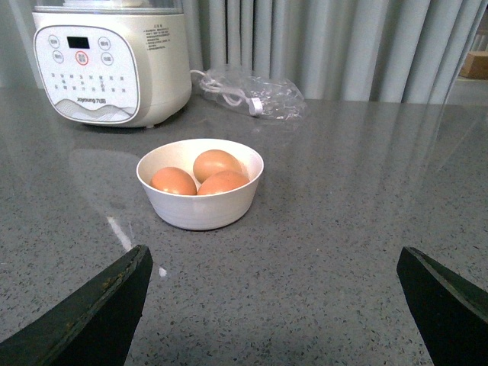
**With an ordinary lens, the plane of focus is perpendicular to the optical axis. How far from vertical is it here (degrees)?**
30

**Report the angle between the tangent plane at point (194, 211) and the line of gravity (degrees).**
16

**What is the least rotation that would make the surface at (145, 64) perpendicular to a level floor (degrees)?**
4

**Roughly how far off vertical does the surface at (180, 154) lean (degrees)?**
25

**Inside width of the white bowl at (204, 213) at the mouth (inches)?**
4

